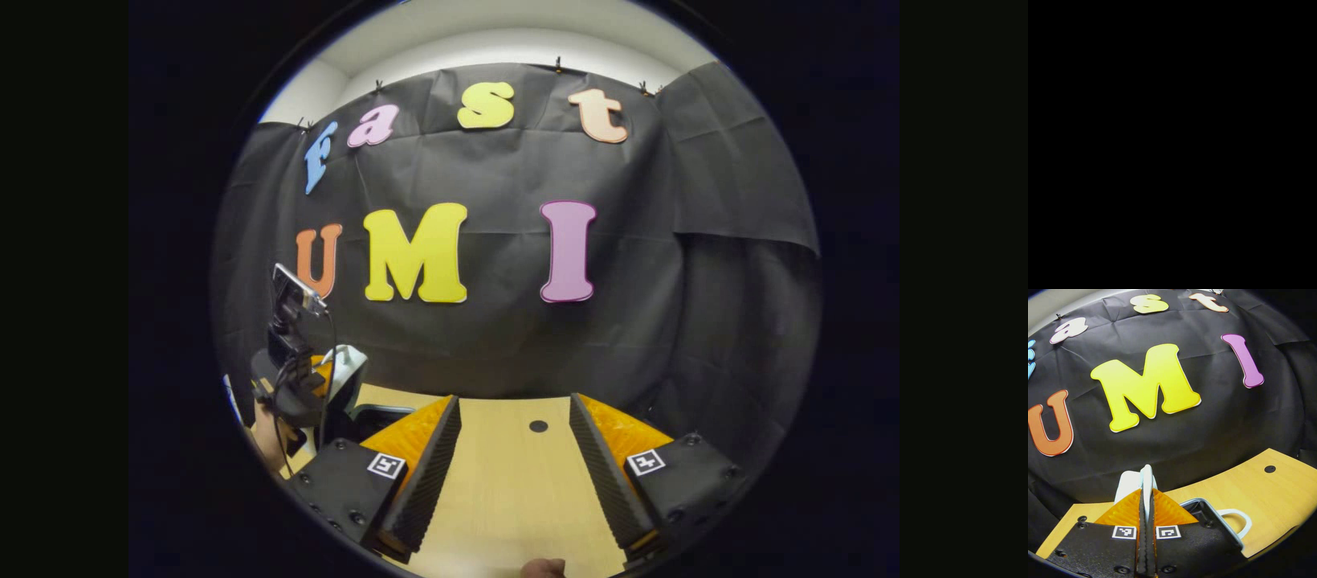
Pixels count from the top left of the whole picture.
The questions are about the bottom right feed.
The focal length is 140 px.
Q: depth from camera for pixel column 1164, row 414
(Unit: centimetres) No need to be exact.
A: 44
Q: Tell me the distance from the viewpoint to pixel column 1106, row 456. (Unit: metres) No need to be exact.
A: 0.44
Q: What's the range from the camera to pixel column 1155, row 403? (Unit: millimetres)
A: 425
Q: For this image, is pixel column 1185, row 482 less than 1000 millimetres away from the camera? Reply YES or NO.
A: YES.
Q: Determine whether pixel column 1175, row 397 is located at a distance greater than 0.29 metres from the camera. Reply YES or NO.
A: YES.
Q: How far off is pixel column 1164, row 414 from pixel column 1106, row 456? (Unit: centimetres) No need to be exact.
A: 27
